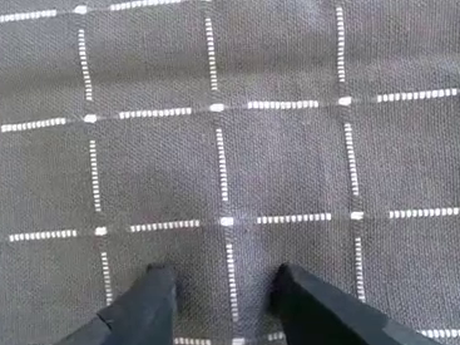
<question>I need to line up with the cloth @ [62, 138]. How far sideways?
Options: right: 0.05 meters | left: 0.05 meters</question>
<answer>left: 0.05 meters</answer>
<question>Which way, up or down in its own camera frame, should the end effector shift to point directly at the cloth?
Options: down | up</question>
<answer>up</answer>
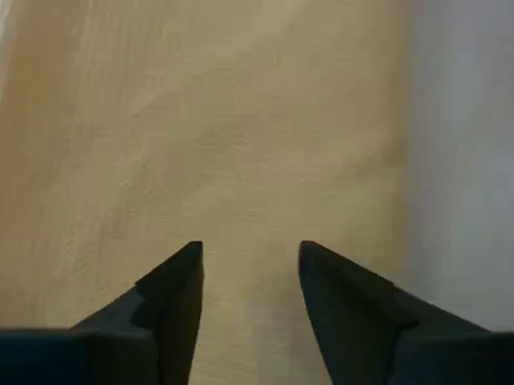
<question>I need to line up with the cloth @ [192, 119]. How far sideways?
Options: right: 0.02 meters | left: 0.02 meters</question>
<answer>left: 0.02 meters</answer>
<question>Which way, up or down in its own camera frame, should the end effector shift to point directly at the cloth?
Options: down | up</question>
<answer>up</answer>
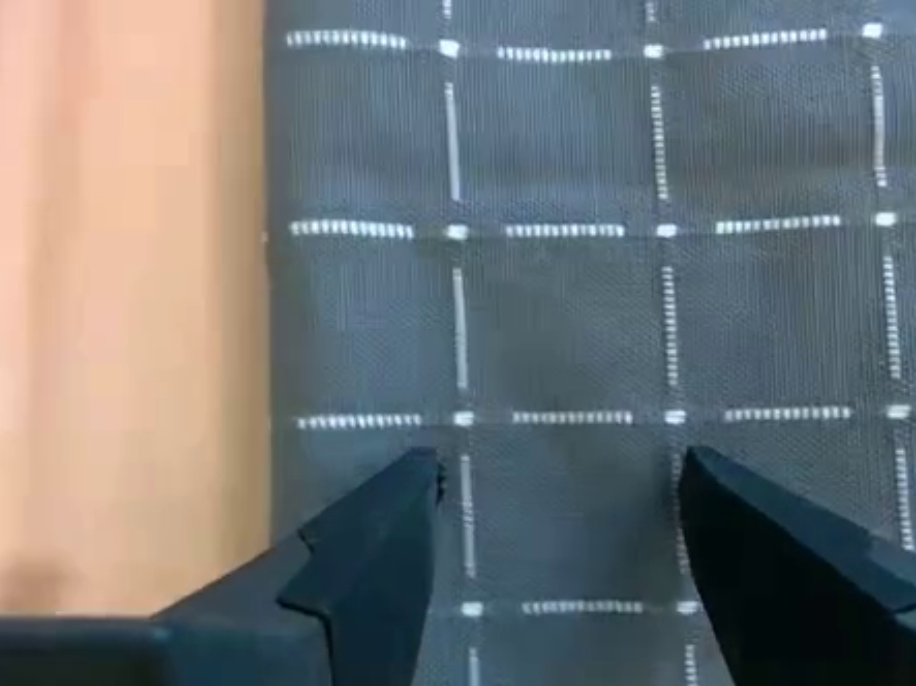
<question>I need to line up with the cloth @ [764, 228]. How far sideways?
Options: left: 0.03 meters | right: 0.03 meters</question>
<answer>right: 0.03 meters</answer>
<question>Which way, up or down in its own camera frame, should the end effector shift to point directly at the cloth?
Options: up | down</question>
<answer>up</answer>
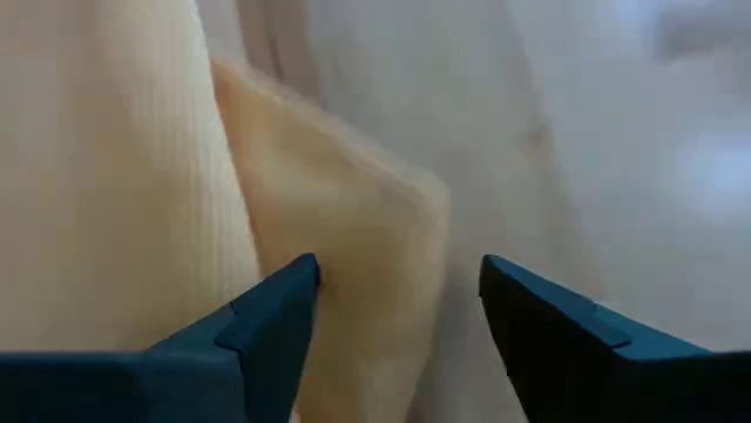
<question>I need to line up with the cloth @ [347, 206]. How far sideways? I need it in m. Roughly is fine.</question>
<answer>Left: 0.02 meters.</answer>
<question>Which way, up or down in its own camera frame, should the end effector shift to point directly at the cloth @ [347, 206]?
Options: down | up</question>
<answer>up</answer>
